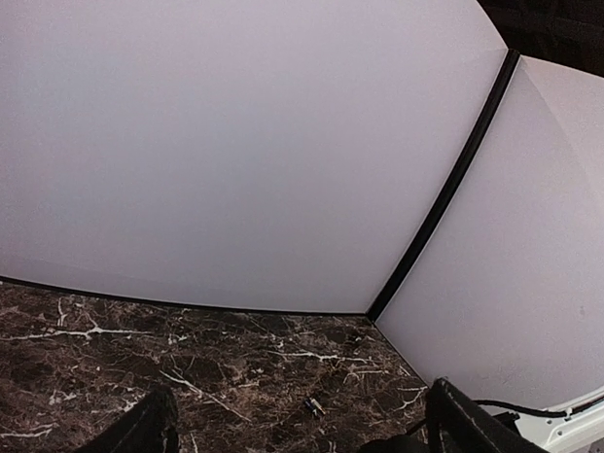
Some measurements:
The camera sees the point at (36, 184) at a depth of 0.427 m.
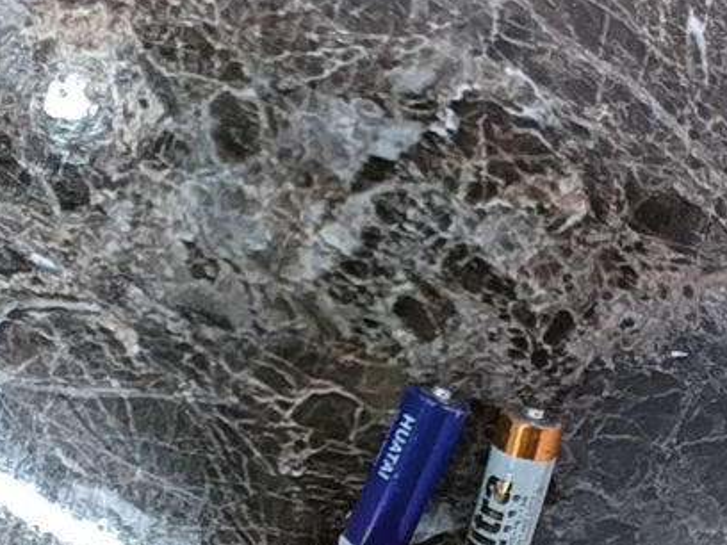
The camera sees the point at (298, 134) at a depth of 0.090 m.
